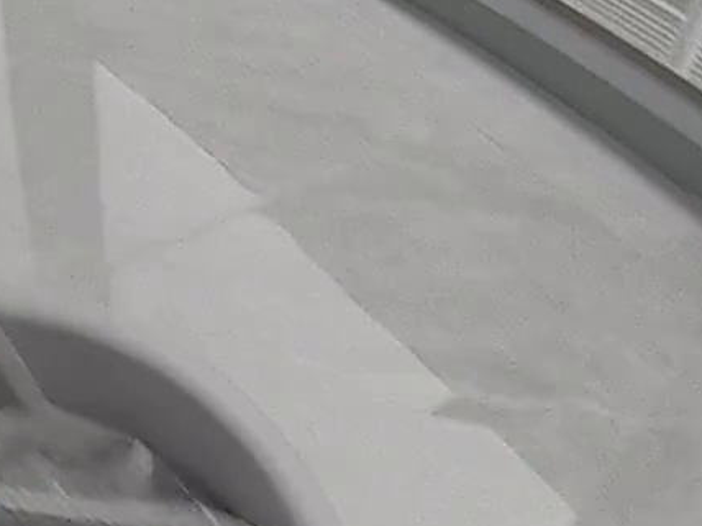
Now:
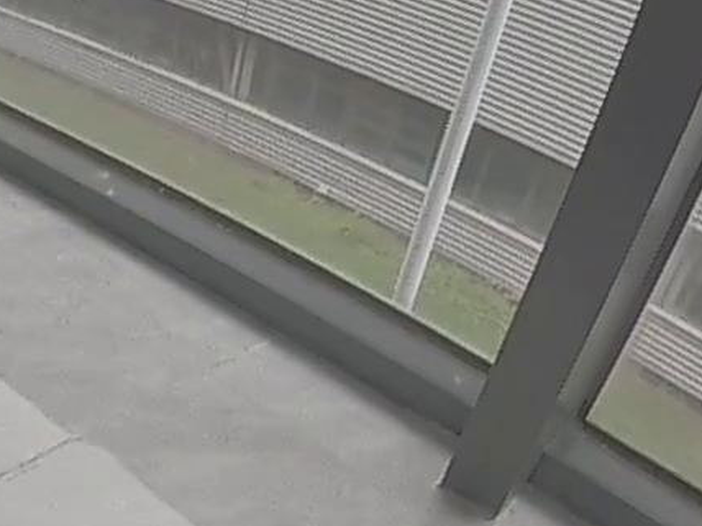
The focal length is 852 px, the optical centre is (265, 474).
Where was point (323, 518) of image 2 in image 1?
[598, 301]
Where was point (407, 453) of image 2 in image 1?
[695, 244]
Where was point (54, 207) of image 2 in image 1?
out of view
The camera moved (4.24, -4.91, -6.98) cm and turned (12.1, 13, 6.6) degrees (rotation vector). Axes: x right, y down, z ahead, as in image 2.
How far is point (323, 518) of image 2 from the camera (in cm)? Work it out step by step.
Same point in image 1: (598, 301)
Lens distortion: too large to triangulate
Depth ≈ 68.9 cm
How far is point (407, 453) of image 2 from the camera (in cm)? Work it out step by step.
Same point in image 1: (695, 244)
Lens distortion: too large to triangulate
Depth ≈ 76.9 cm
